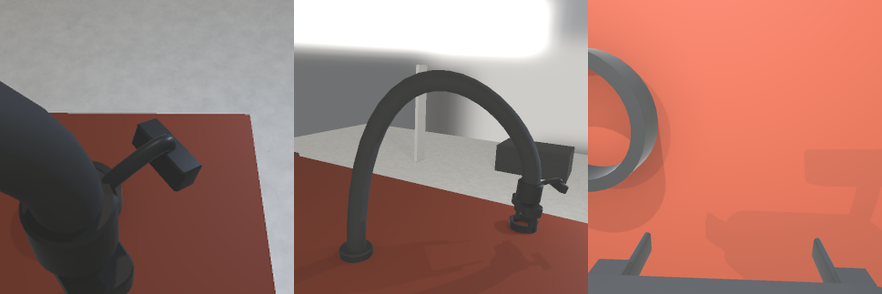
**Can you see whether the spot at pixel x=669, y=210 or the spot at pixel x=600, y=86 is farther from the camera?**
The spot at pixel x=669, y=210, by depth.

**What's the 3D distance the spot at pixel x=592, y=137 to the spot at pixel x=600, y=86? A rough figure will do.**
About 4 centimeters apart.

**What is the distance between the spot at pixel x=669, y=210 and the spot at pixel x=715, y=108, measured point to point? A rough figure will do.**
About 9 centimeters apart.

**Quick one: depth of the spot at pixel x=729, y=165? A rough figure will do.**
It's 19 centimeters away.

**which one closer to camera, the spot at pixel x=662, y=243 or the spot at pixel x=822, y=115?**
The spot at pixel x=822, y=115 is nearer.

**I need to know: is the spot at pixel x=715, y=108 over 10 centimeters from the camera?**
Yes

